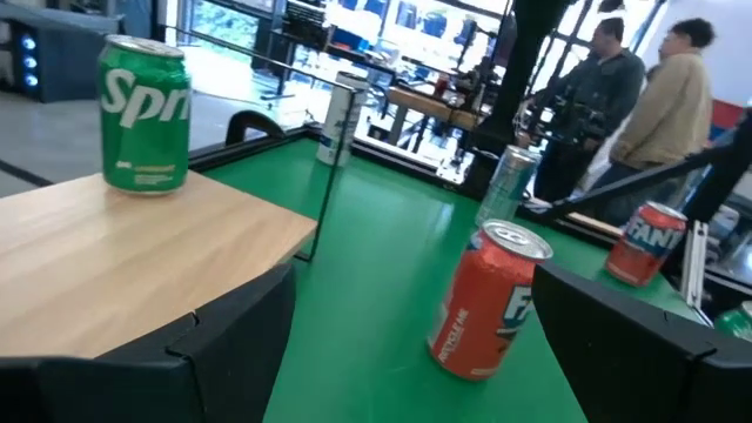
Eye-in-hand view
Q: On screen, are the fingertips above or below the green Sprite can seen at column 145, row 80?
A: Below.
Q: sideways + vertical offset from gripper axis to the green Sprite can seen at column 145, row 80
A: Left by 19.1 centimeters, then up by 5.4 centimeters.
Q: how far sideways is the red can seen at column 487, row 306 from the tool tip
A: Right by 7.1 centimeters.
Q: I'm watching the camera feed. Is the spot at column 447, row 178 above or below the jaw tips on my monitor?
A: Above.
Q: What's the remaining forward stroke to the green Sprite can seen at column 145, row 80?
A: 21.0 centimeters.
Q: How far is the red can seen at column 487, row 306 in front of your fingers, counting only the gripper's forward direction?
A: 15.3 centimeters.
